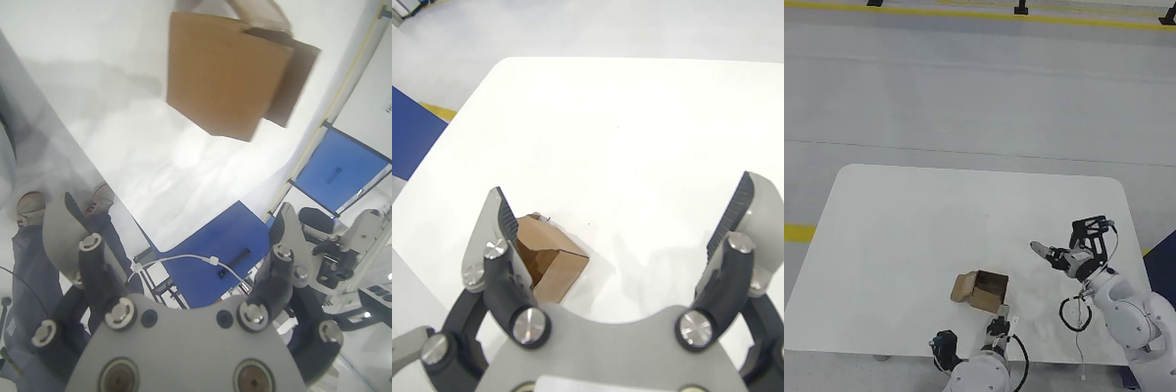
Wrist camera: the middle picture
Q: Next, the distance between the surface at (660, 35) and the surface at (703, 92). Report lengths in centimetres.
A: 149.5 cm
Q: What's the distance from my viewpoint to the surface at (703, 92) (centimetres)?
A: 36.7 cm
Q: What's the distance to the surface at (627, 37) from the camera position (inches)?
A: 62.9 in
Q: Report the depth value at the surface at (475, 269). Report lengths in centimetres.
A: 8.7 cm
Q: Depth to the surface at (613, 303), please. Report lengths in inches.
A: 12.0 in
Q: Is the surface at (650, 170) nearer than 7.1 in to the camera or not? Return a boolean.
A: false
